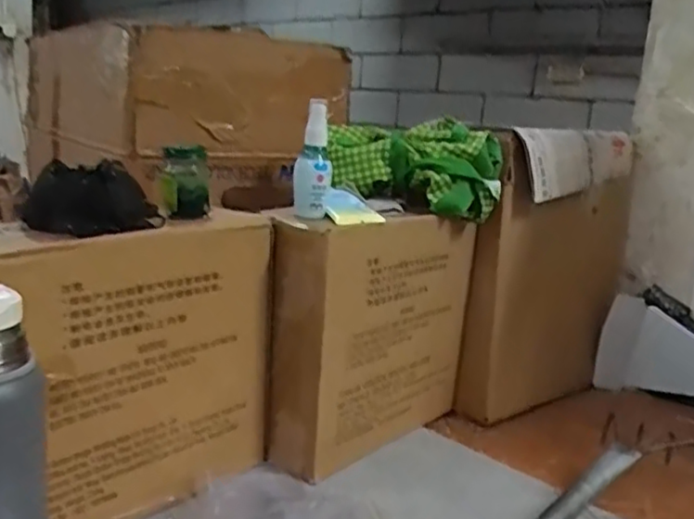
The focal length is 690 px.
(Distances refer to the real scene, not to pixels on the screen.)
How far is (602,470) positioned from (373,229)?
349 millimetres

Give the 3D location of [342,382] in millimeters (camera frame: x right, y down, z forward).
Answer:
(-4, 129, 724)

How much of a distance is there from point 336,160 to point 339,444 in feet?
1.09

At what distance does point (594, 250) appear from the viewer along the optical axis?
1000mm

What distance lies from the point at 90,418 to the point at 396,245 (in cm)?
35.8

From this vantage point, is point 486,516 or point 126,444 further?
point 486,516

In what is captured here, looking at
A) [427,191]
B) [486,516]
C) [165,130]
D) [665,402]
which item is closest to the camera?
[486,516]

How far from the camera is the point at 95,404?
587 mm

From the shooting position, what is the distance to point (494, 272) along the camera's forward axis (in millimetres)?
874

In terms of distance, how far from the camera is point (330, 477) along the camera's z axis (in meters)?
0.76

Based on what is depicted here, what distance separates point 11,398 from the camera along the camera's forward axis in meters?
0.42

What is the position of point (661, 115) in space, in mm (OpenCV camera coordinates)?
(481, -220, 1055)

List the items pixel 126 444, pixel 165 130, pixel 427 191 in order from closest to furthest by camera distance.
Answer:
1. pixel 126 444
2. pixel 427 191
3. pixel 165 130

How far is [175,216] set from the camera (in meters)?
0.67

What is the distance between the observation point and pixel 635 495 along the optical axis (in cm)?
77.4

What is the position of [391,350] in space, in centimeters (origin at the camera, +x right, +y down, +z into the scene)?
(5.1, 10.5, 79.4)

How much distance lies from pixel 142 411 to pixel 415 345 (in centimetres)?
34.2

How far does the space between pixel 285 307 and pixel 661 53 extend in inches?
28.66

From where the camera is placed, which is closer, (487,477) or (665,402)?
(487,477)

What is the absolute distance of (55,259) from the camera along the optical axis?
1.768 ft

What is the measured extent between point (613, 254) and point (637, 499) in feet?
1.30

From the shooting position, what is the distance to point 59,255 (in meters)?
0.54

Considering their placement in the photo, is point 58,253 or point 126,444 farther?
point 126,444
